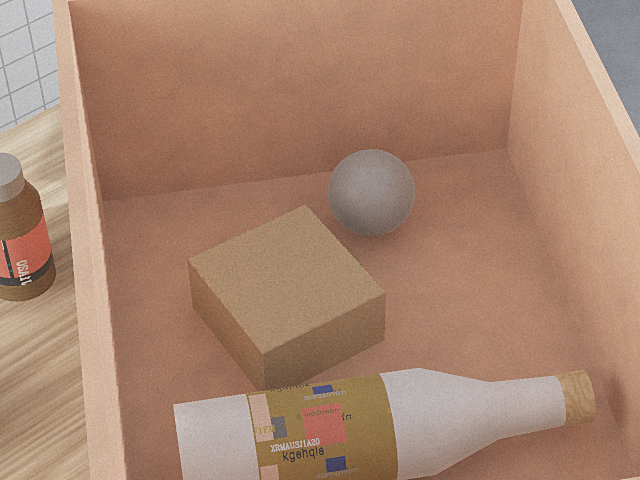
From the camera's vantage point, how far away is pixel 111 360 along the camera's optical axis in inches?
29.76

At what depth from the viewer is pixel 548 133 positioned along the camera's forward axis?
2.888ft

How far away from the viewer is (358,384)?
773 mm

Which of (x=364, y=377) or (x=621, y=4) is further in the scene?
(x=621, y=4)

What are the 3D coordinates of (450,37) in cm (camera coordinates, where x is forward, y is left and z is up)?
(90.7, -8.4, 13.0)

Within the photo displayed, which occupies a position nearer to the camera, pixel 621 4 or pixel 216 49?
pixel 216 49

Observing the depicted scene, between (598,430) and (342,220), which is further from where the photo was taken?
(342,220)

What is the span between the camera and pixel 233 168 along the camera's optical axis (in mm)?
955

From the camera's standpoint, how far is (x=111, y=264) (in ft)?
3.003

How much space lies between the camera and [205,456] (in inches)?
29.36

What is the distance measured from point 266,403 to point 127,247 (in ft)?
0.680

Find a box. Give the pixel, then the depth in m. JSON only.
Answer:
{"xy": [287, 300], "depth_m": 0.831}

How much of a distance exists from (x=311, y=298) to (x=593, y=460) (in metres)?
0.187

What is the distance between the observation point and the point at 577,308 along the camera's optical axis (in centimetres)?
87.0

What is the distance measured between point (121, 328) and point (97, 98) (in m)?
0.146

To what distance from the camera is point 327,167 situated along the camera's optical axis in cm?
97.0

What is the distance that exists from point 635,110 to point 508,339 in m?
1.337

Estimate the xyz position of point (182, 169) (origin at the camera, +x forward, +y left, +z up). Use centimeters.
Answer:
(94.7, 9.2, 4.7)
